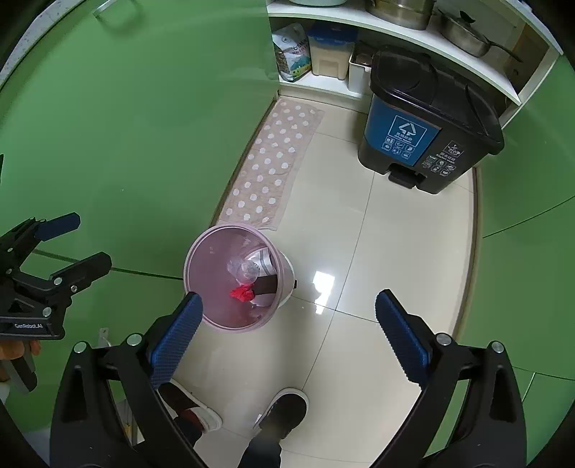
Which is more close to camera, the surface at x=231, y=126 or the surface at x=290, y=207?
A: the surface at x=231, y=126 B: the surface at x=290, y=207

A

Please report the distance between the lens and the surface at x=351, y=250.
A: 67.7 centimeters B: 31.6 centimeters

A

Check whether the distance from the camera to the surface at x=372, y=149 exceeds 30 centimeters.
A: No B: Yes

B

